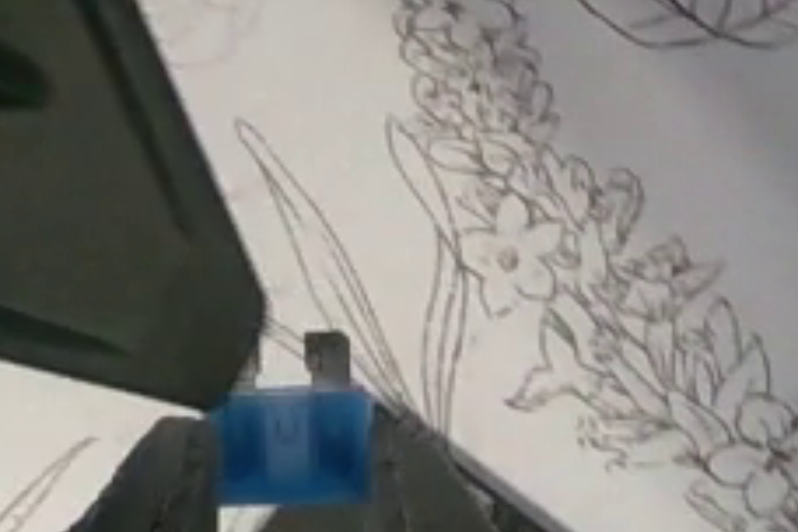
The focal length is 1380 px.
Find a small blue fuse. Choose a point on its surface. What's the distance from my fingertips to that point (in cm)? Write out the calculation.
Where the fingertips would meet: at (252, 454), depth ≈ 14.9 cm
Small blue fuse: at (299, 439), depth ≈ 14.9 cm
Ahead = object depth − fingertip depth = 14.9 − 14.9 = 0.0 cm
Right of the fingertips ≈ 0.5 cm
Down from the fingertips ≈ -0.2 cm
Straight-line distance = √(ahead² + right² + down²) = √(0.0² + 0.5² + (-0.2)²) = 0.5 cm
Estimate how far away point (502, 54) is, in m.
0.278
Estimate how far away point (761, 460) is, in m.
0.249
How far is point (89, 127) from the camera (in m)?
0.116
